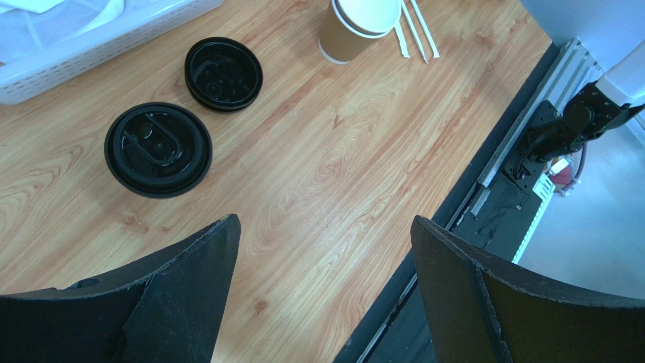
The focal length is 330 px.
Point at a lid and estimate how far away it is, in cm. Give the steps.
Position in the image: (157, 139)
Opposite edges: (158, 102), (158, 197)
Size in the image = 197 − 102 = 95 px
Physical size ≈ 8.5 cm
Depth = focal length × physical size ÷ size in the image = 330 × 8.5 ÷ 95 = 29.5 cm
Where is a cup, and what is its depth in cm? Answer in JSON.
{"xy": [359, 21], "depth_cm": 38.3}
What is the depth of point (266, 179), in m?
0.418
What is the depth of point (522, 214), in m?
0.554
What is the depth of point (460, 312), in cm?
9.5
